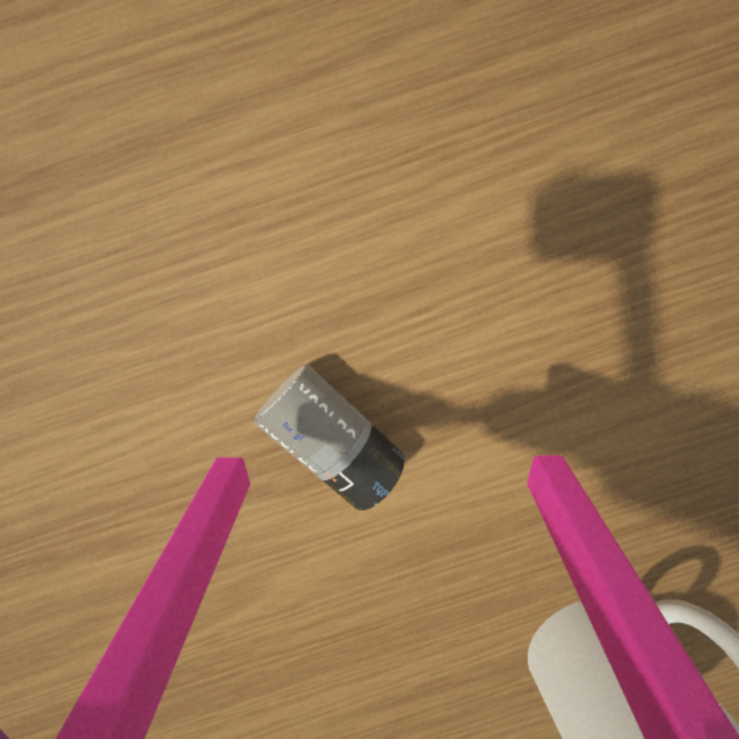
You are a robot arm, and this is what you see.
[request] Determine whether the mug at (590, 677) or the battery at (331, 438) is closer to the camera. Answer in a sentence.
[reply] Comparing the mug at (590, 677) and the battery at (331, 438), the smaller distance from the camera belongs to the battery.
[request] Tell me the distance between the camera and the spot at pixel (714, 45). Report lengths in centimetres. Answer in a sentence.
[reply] Looking through the camera, the spot at pixel (714, 45) is about 14.6cm away.
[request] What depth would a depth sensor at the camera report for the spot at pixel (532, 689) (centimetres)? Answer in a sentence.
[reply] In camera coordinates, the spot at pixel (532, 689) has a depth of 23.4cm.
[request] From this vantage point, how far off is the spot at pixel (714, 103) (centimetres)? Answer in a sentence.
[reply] The spot at pixel (714, 103) is at a depth of 15.2cm.
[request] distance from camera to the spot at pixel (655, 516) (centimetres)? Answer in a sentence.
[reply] As far as I can tell, the spot at pixel (655, 516) is 20.5cm from the camera.
